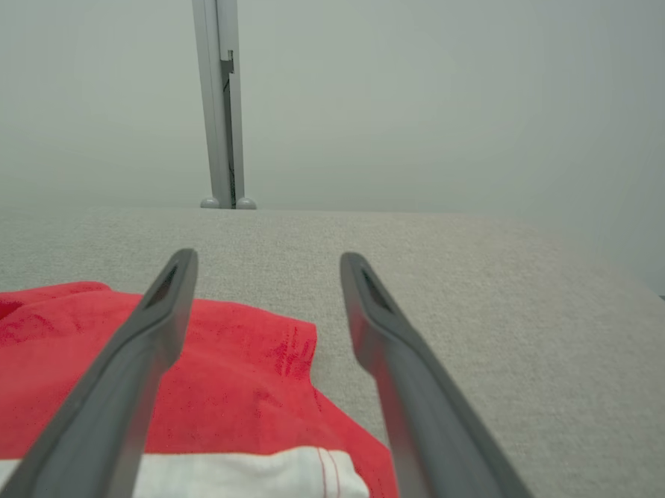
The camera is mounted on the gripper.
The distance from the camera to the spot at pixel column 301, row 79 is 571 millimeters.
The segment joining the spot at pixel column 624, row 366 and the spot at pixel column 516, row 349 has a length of 63 millimeters.
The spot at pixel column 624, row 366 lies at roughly 248 millimeters from the camera.
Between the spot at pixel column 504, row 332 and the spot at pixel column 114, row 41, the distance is 642 millimeters.
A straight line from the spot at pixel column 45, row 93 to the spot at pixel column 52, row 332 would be 588 millimeters long.
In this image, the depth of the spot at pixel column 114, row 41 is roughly 512 millimeters.
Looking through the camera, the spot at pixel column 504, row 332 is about 263 millimeters away.
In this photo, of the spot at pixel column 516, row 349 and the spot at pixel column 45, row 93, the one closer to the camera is the spot at pixel column 516, row 349.
